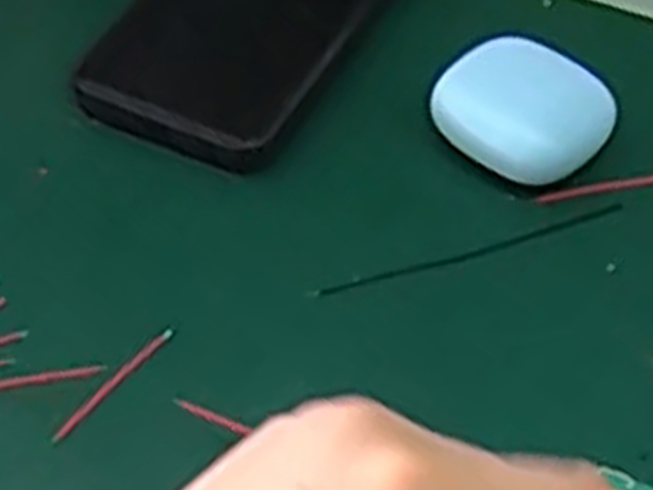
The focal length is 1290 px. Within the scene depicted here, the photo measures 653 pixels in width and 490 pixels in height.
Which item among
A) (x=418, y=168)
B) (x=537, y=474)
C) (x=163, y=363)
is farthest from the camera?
(x=418, y=168)

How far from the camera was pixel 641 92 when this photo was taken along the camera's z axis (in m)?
0.445

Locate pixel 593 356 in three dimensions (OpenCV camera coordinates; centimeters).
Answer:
(7.9, 3.3, 38.3)

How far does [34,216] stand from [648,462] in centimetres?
20.6

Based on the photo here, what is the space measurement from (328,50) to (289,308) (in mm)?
102

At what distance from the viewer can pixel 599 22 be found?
0.476 meters

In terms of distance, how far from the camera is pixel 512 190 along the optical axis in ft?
1.375

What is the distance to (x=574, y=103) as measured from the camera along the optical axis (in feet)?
1.387

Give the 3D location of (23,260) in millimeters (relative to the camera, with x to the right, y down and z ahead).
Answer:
(-97, 5, 409)

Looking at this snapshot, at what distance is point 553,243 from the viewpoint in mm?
408

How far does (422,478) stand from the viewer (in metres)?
0.246

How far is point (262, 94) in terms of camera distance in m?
0.437

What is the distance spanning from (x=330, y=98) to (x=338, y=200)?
0.043m

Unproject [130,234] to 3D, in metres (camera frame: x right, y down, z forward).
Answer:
(-0.063, -0.003, 0.411)

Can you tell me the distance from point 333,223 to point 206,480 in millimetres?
142

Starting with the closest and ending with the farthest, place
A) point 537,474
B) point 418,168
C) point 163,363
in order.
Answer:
point 537,474, point 163,363, point 418,168

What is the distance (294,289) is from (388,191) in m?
0.048

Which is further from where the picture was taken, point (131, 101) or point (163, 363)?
point (131, 101)

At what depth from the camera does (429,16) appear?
47.1cm

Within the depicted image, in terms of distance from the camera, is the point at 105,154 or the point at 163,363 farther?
the point at 105,154

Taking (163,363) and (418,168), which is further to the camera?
(418,168)

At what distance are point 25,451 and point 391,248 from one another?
0.423ft

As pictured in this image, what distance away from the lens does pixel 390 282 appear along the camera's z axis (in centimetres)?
40.2
